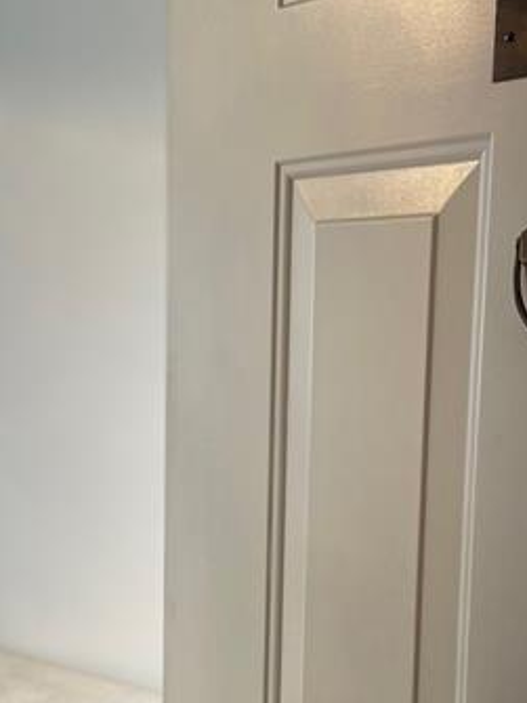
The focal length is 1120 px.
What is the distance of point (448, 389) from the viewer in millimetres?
781

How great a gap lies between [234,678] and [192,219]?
41 cm

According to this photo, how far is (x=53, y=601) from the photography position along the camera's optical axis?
2.36 meters

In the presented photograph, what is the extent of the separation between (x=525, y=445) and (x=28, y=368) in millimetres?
1806

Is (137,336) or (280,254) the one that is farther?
(137,336)

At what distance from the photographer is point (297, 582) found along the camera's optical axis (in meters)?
0.91

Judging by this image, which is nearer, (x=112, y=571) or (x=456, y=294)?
(x=456, y=294)

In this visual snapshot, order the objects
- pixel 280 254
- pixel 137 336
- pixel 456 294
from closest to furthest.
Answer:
pixel 456 294 → pixel 280 254 → pixel 137 336

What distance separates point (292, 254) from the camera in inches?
36.0

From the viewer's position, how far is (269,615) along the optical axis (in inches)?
36.6

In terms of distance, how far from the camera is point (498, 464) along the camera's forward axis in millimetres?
739

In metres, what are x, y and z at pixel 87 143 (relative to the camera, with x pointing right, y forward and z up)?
(-0.35, 2.29, 0.41)

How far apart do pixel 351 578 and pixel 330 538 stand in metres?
0.04

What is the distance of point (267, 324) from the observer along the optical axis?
93cm

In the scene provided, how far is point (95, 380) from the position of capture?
7.52ft

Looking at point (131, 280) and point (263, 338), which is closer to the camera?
point (263, 338)

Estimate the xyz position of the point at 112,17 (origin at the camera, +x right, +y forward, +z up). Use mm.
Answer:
(-288, 2226, 625)

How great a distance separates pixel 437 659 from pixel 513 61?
1.33 ft

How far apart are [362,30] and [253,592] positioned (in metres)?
0.45

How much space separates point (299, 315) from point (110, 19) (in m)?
1.49

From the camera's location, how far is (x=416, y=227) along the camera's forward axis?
0.81 meters

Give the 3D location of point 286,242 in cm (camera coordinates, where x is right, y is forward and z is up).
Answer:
(2, 92, 9)

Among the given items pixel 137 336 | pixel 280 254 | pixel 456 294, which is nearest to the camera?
pixel 456 294
